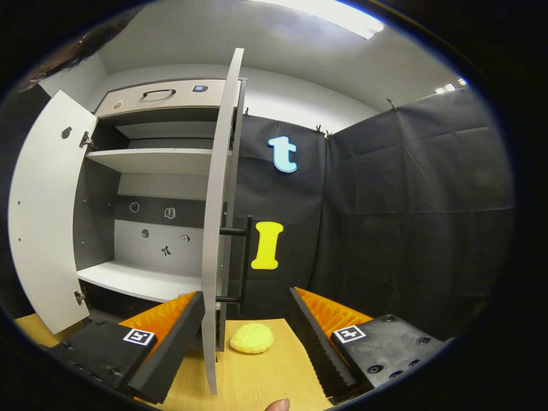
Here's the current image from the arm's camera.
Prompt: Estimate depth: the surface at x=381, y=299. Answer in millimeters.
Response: 636 mm

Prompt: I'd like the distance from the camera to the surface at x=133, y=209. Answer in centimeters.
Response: 61.5 cm

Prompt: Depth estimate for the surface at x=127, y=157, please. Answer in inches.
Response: 16.1 in

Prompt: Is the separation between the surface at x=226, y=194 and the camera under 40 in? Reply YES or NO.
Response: YES

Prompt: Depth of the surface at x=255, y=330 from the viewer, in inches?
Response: 21.4 in

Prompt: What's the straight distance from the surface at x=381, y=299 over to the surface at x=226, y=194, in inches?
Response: 33.0 in

